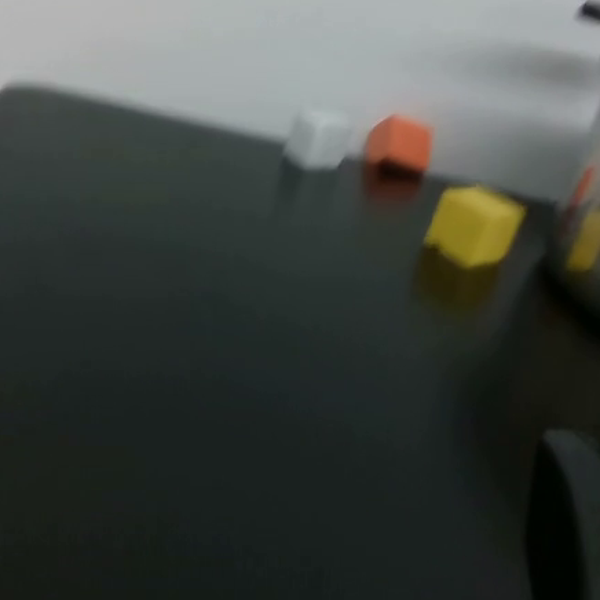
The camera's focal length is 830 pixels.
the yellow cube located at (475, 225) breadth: 5.0 cm
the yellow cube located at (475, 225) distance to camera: 49.4 cm
